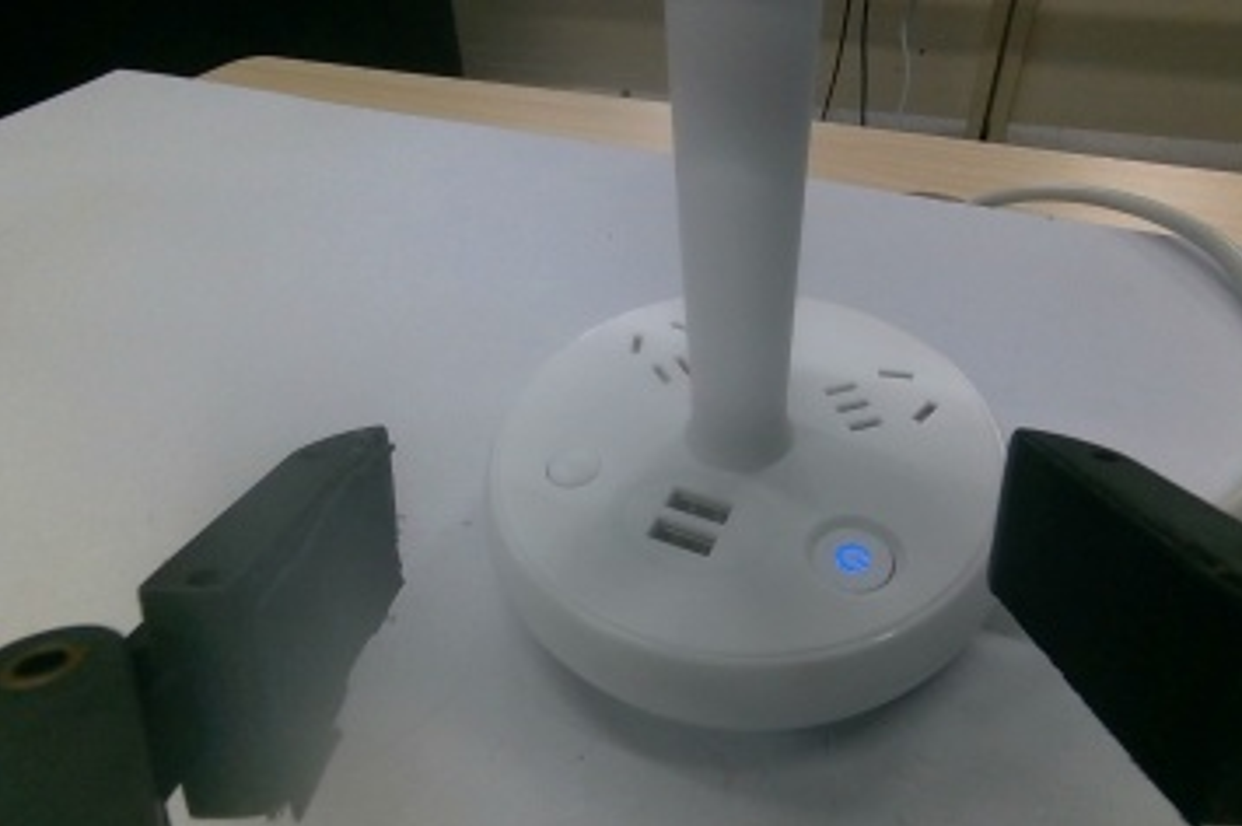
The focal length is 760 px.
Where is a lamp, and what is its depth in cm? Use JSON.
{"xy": [743, 509], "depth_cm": 15.5}
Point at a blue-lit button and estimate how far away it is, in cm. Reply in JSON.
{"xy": [855, 558], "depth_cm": 14.3}
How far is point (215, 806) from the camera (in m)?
0.067
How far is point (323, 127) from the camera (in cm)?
41.0
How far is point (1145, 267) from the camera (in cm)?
25.0
